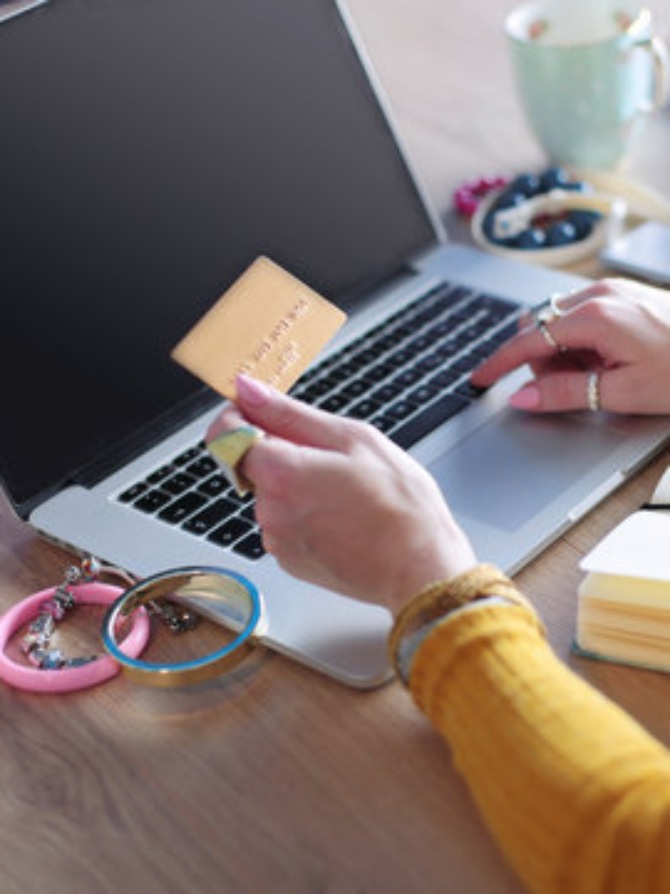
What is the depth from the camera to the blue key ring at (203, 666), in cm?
82.6
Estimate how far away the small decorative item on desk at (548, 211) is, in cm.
123.8
